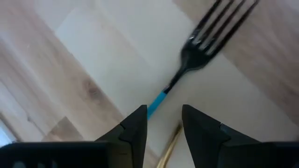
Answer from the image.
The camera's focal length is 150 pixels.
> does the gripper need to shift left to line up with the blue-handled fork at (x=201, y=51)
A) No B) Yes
A
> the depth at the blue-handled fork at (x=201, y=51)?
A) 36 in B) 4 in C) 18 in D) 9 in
B
